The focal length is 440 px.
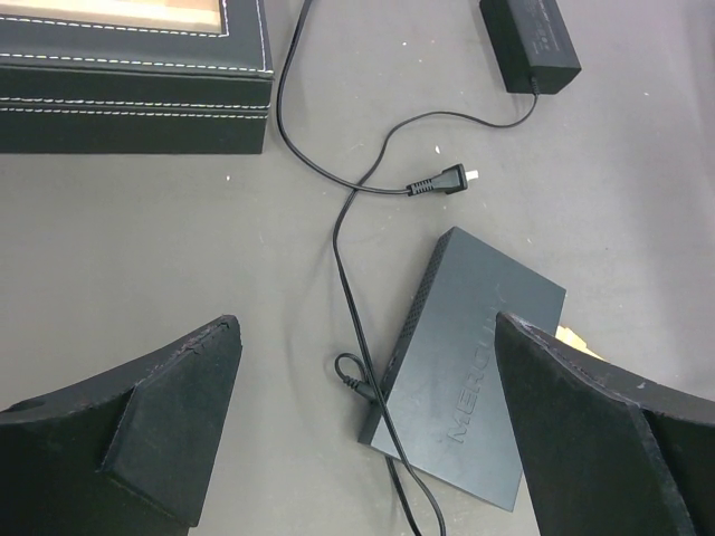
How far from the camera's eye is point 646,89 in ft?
1.52

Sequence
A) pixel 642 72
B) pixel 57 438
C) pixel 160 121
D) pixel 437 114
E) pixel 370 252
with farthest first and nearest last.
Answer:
pixel 642 72, pixel 437 114, pixel 370 252, pixel 160 121, pixel 57 438

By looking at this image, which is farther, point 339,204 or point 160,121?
point 339,204

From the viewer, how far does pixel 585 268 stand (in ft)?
1.20

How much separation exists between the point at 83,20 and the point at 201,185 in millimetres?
107

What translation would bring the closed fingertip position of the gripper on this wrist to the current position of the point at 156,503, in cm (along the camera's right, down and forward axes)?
(-4.5, 3.1, -5.7)

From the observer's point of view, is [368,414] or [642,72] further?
[642,72]

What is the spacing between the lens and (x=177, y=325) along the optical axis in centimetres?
26.3

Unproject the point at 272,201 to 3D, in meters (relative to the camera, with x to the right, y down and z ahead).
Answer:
(-0.063, -0.047, 0.304)

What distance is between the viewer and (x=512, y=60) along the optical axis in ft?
1.28

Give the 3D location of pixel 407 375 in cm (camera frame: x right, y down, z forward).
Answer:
(2.7, 6.5, 26.7)

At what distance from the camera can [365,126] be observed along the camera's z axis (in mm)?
345

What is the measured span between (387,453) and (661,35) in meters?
0.56

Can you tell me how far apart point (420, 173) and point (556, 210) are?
12.8 centimetres

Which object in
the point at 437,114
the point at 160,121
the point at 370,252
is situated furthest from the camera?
the point at 437,114

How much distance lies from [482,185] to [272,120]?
175 millimetres

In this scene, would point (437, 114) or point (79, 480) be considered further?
point (437, 114)

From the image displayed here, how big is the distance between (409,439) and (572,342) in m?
0.15

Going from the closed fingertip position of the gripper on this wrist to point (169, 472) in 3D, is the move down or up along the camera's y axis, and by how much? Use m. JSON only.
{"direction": "down", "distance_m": 0.027}

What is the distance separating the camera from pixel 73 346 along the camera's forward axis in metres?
0.24

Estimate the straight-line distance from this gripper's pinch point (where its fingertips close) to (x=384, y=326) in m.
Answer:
0.15

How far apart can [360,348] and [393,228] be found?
0.09 metres

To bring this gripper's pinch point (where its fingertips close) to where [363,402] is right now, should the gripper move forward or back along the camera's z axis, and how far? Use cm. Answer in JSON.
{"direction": "forward", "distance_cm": 13.1}

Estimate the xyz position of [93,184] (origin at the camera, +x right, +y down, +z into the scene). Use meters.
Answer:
(-0.170, -0.053, 0.272)

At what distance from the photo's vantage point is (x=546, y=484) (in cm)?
10.5

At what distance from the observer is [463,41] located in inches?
15.93

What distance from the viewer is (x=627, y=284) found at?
374mm
